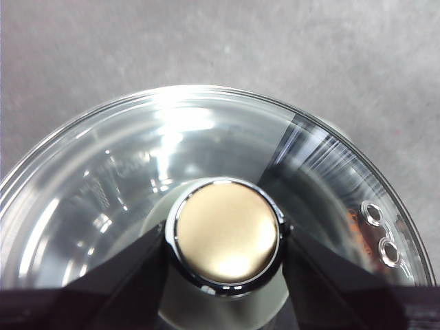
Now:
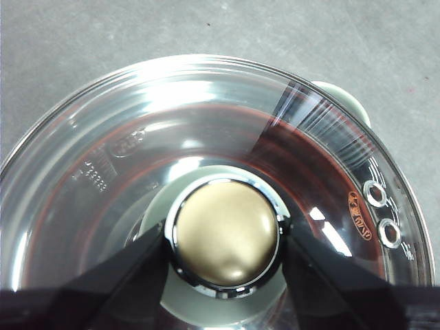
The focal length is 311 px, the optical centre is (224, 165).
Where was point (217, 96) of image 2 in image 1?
[221, 126]
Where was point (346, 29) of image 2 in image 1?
[338, 75]
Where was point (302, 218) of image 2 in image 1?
hidden
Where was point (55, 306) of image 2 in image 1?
on the gripper
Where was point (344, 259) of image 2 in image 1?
on the gripper
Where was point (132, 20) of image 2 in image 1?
[142, 57]
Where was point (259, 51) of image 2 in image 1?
[257, 90]
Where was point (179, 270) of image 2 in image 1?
moved
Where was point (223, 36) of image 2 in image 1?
[224, 75]
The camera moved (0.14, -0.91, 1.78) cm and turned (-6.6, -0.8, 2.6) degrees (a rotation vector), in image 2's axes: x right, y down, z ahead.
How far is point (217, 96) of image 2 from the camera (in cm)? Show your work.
In image 1: (221, 126)
Lens distortion: small
Corrected for the turn = (221, 126) rotated by (6.6, 0.8, -2.6) degrees = (223, 89)
Parallax in y = 89 − 96 = -7 px, too small to triangulate
Depth ≈ 19.0 cm
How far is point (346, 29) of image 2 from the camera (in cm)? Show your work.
In image 1: (338, 75)
Lens distortion: small
Corrected for the turn = (338, 75) rotated by (6.6, 0.8, -2.6) degrees = (343, 29)
Parallax in x = 343 − 346 = -3 px, too small to triangulate
Depth ≈ 43.5 cm
